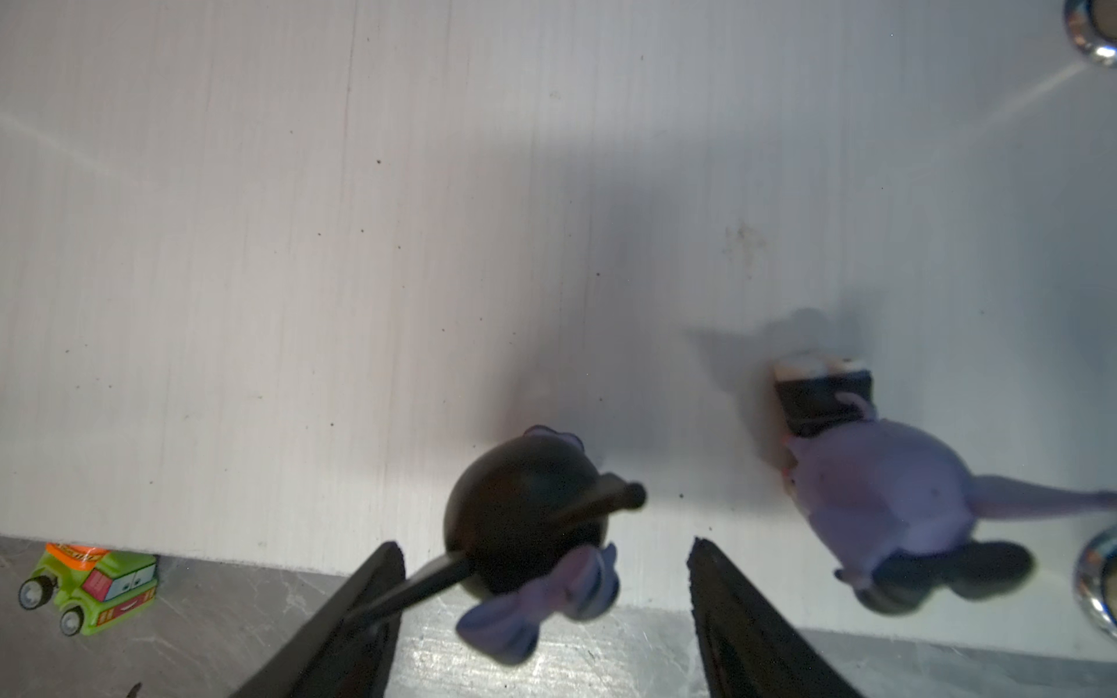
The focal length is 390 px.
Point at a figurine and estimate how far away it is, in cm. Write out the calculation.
Pixel: (893, 502)
Edge pixels: (862, 603), (943, 443)
Size in pixels = √((943 - 862)² + (603 - 443)²) = 179 px
Actual size ≈ 3.8 cm
Depth = focal length · actual size / size in pixels = 390 · 3.8 / 179 = 8.3 cm
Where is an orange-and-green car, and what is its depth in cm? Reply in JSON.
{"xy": [99, 583], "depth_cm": 18.3}
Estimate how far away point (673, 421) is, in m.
0.12
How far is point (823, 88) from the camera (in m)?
0.12
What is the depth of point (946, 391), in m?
0.12
